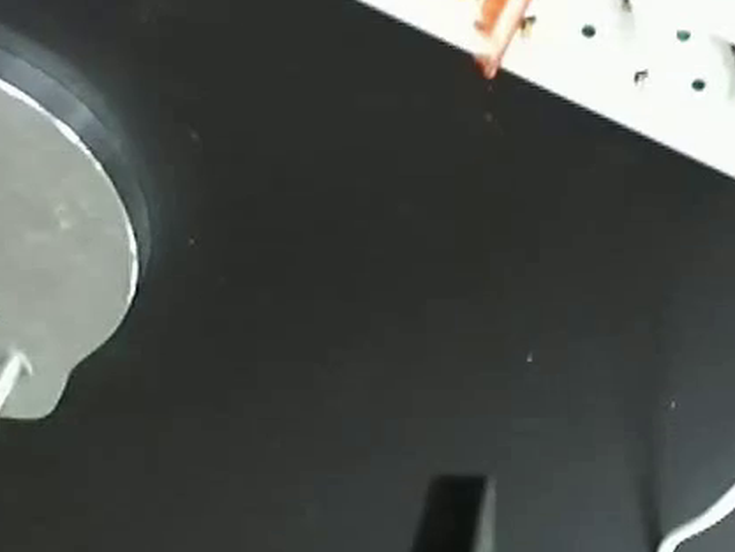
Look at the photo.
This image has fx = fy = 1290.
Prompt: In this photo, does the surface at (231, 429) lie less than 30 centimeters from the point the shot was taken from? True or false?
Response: false

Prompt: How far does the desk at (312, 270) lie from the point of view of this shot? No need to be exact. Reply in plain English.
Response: It's 53 centimeters away.

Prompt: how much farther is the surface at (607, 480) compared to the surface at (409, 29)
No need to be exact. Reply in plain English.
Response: It's 10 centimeters deeper.

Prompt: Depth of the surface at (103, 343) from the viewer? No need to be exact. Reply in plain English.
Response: Looks like 57 centimeters.

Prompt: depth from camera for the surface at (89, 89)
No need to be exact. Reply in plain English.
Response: I'd estimate 50 centimeters.

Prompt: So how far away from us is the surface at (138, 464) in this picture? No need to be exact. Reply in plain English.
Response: Close to 61 centimeters.

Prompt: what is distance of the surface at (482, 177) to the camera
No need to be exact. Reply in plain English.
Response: Roughly 50 centimeters.

